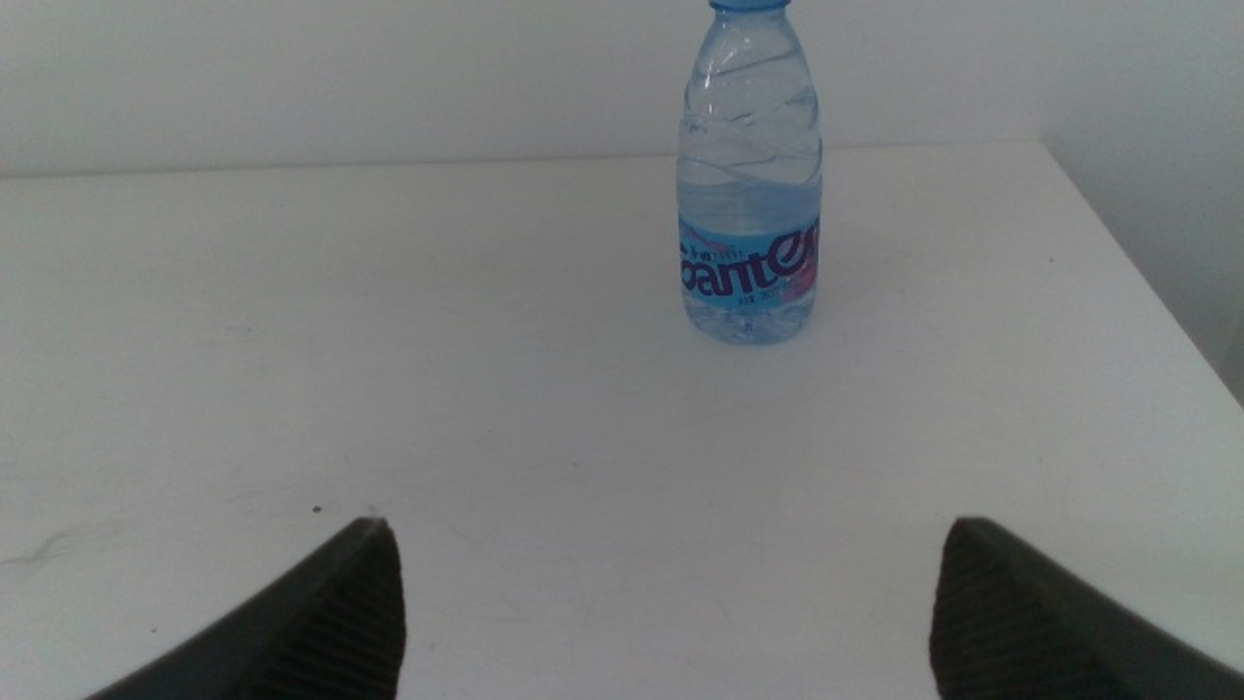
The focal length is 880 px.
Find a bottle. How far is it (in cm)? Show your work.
Pixel: (749, 139)
Edges: (677, 172), (819, 172)
Span in pixels = 819 − 677 = 142 px
True span ≈ 6.0 cm
Depth = focal length × true span ÷ span in pixels = 880 × 6.0 ÷ 142 = 37.2 cm
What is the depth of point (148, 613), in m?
0.31
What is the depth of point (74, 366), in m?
0.44
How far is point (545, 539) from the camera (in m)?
0.33
